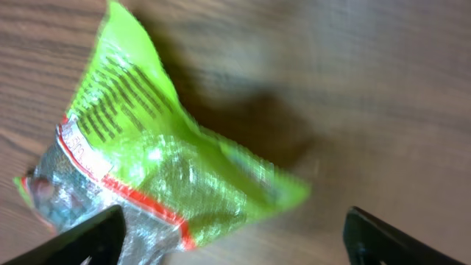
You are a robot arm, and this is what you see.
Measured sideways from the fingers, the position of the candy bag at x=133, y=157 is five centimetres to the left.
